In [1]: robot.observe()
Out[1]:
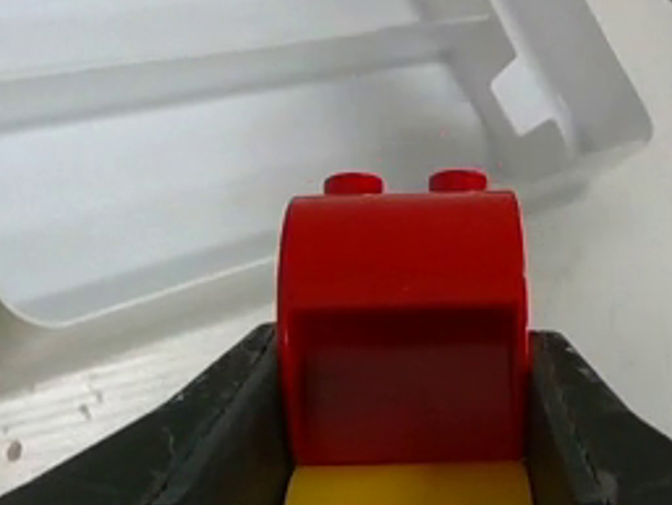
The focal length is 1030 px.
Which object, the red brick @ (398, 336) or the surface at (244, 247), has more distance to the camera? surface at (244, 247)
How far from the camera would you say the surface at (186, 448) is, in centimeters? 10.0
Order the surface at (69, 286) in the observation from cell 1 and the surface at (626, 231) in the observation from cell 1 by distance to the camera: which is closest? surface at (69, 286) in the observation from cell 1
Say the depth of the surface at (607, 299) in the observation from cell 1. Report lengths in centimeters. 48.8
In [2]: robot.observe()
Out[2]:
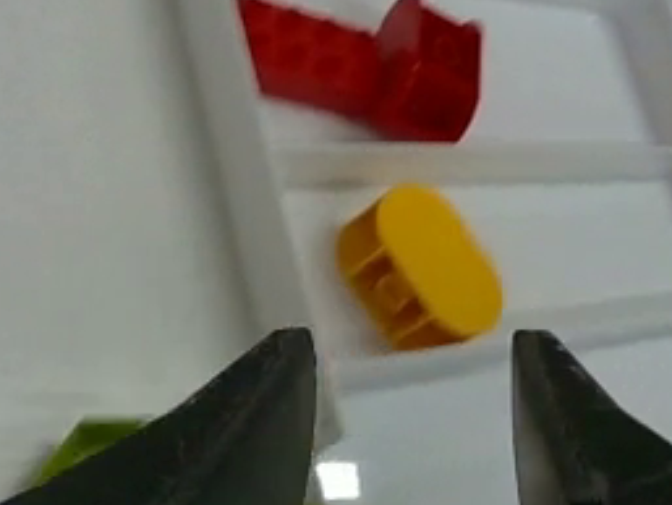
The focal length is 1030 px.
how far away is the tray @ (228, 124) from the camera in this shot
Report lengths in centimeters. 37.0
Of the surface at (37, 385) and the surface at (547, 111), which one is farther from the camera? surface at (547, 111)
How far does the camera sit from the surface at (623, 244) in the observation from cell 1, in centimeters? 51.2
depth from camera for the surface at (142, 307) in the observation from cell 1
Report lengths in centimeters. 32.3
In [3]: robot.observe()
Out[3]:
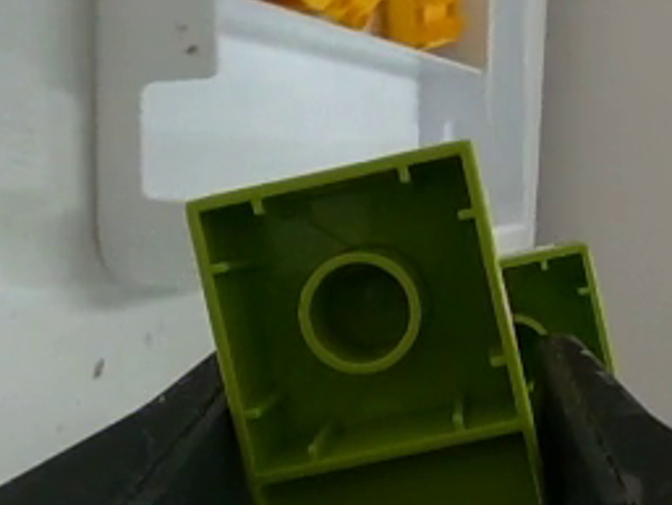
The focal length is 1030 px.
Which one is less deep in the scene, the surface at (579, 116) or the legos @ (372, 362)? legos @ (372, 362)
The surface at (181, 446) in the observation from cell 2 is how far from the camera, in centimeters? 10.2
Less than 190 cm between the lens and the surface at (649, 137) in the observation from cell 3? yep
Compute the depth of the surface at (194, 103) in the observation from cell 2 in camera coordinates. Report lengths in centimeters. 38.8
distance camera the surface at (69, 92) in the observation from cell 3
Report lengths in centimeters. 27.3
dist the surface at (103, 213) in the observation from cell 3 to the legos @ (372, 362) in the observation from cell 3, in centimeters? 17.8
